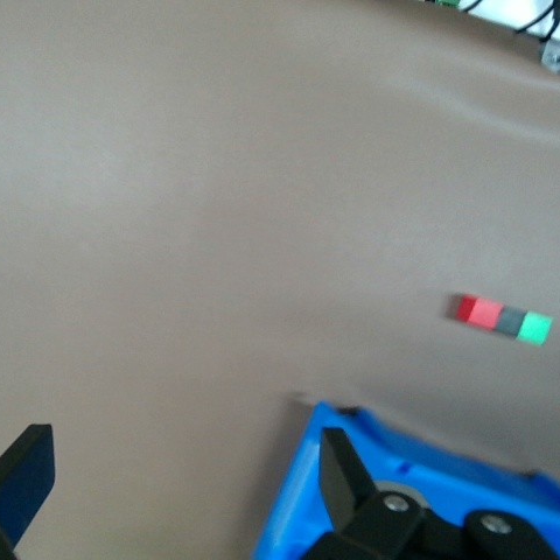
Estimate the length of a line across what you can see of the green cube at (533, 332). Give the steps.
True size ≈ 3.8 cm
Edges: (530, 342), (539, 314)
Apparent size = √((539 - 530)² + (342 - 314)²) = 29 px
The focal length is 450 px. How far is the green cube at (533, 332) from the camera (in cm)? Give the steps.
Depth = focal length · true size / apparent size = 450 · 3.8 / 29 = 59.0 cm
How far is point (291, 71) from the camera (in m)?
0.592
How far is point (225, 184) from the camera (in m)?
0.613
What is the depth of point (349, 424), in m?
0.546
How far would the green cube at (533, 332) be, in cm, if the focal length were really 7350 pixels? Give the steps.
Depth = focal length · true size / apparent size = 7350 · 3.8 / 29 = 963.1 cm
